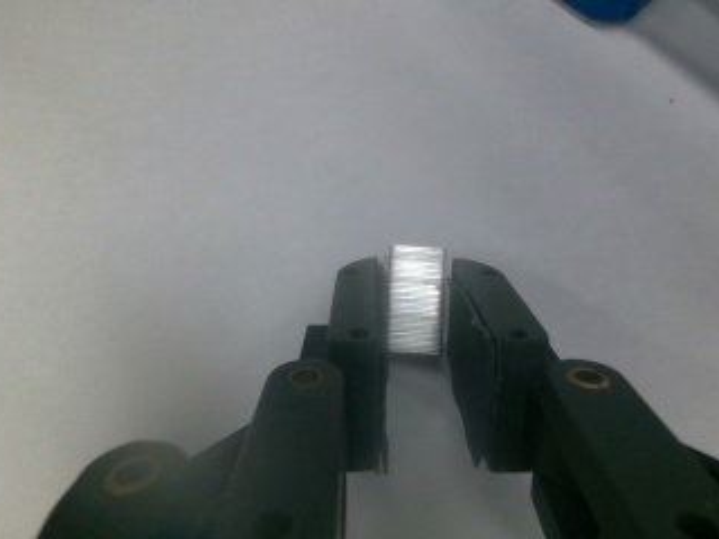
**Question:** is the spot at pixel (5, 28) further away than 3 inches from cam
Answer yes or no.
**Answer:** yes

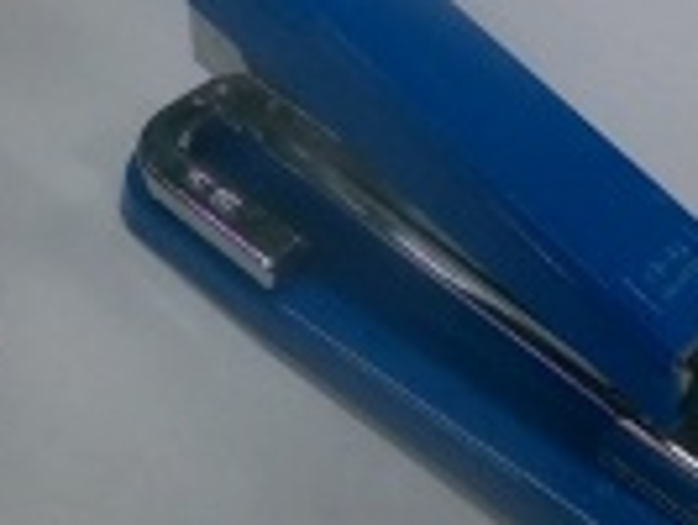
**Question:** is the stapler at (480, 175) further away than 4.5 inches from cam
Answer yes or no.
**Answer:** yes

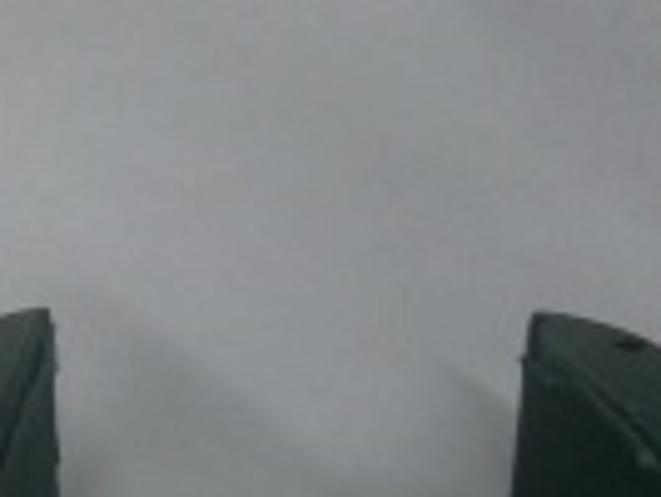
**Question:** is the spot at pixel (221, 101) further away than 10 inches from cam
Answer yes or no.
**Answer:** no

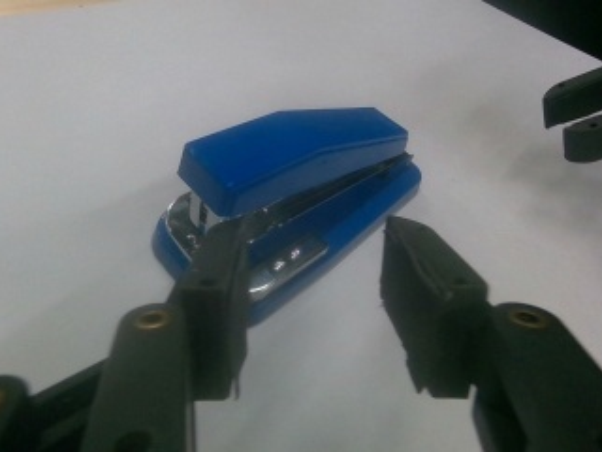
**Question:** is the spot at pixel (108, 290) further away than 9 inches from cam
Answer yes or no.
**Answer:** no

